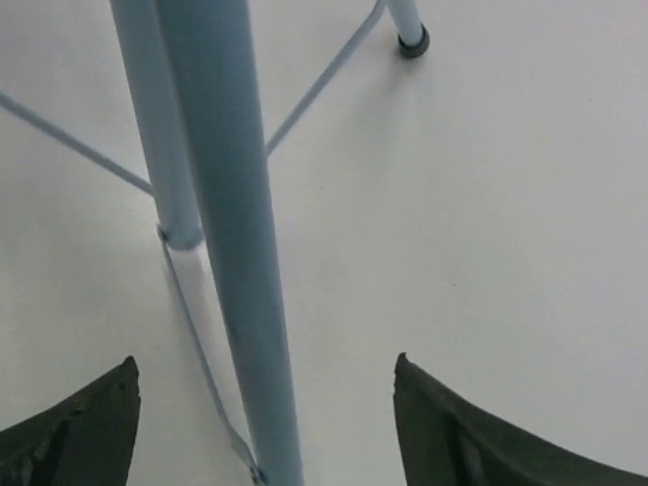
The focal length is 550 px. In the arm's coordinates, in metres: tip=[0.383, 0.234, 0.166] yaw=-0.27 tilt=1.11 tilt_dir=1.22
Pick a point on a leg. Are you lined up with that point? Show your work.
Leg: at (198, 2)
Spot straight below the gripper: (265, 377)
Gap right in the image ~ -0.018 m
Gap up in the image ~ 0.040 m
Image right, in the arm's axes = (cos(yaw), sin(yaw)) = (cos(-0.27), sin(-0.27)) = (0.964, -0.267)
Image up, in the arm's axes = (-sin(yaw), cos(yaw)) = (0.267, 0.964)
Move = gap right * image right + gap up * image up = -0.018 * (0.964, -0.267) + 0.040 * (0.267, 0.964) = (-0.007, 0.043) m
Goal = tip + move = (0.383, 0.234) + (-0.007, 0.043) = (0.376, 0.277) m
Length of the move = sqrt((-0.007)**2 + 0.043**2) = 0.044 m
Lined up (within 0.02 m)? 0.044 >= 0.02, so no
